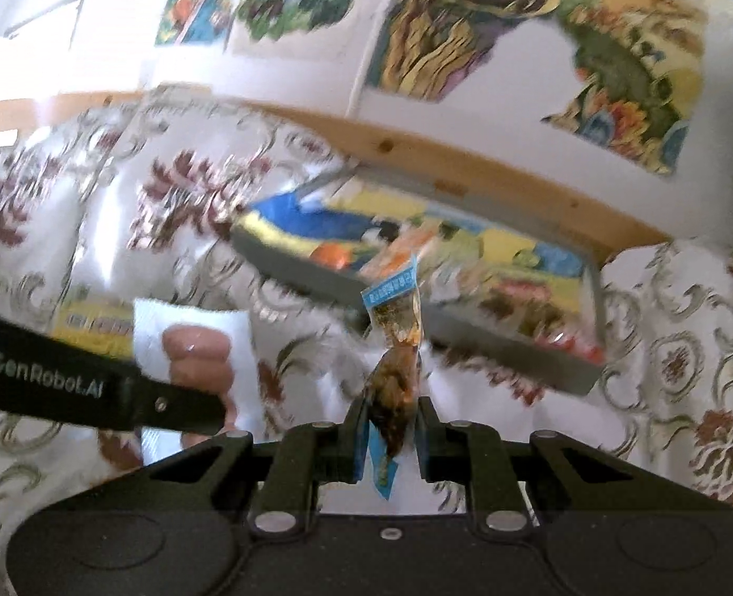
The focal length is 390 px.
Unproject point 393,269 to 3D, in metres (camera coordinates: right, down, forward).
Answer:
(0.022, -0.024, 0.328)

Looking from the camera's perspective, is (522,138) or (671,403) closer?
(671,403)

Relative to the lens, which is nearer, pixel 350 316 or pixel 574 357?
pixel 574 357

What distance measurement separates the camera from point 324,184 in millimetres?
493

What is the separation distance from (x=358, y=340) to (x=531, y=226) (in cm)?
35.5

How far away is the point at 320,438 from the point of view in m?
0.091

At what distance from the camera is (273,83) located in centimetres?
62.8

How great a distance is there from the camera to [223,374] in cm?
17.2

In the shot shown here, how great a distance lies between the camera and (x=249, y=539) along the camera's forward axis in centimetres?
5.0

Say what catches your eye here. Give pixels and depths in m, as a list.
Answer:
- blue-edged brown snack pouch (395, 372): 0.136 m

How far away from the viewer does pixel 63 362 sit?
0.228 ft

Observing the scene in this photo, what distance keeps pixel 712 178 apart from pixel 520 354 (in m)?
0.538

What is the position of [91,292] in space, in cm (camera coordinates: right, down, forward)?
(-24.5, -0.7, 28.7)

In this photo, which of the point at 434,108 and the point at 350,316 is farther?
the point at 434,108

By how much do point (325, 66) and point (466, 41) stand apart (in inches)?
9.39

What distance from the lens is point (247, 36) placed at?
61.0cm

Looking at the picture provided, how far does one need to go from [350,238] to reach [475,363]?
21.8 cm

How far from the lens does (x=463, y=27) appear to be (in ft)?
1.649
